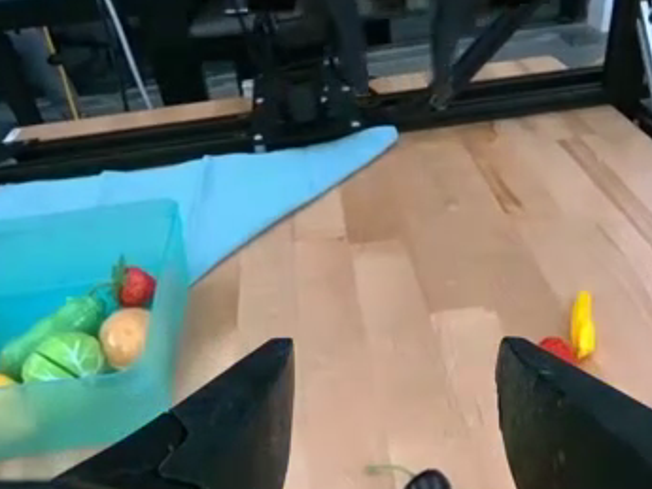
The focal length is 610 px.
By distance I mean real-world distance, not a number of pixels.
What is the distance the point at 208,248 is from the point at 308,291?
0.110 meters

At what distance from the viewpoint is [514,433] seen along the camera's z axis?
94 millimetres

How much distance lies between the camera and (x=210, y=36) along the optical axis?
0.916 m

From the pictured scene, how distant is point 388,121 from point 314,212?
0.567ft

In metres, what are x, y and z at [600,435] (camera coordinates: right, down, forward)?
(0.032, 0.022, 0.070)

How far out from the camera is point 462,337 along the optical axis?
414mm

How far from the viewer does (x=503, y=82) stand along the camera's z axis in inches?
28.28

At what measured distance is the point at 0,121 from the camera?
2913 millimetres

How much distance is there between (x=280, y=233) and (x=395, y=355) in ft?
0.602

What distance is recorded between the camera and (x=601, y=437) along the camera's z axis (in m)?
0.069

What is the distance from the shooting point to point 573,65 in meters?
0.742

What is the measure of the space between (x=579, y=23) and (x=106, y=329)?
3.297 m

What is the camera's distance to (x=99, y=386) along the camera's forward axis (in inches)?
13.41

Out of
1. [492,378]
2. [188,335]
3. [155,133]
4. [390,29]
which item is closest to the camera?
[492,378]

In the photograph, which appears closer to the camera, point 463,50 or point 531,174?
point 531,174

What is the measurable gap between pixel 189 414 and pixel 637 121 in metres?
0.688

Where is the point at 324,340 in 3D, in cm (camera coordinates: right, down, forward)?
(-0.1, 6.7, 42.6)

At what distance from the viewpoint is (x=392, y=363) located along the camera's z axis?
1.318 feet

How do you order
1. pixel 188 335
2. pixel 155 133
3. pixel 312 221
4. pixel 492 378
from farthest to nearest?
pixel 155 133, pixel 312 221, pixel 188 335, pixel 492 378

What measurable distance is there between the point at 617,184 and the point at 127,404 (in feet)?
1.484

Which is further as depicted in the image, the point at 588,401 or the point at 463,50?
the point at 463,50

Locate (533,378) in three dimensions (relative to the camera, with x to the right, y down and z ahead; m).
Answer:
(0.030, 0.019, 0.087)

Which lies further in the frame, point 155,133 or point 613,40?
point 155,133
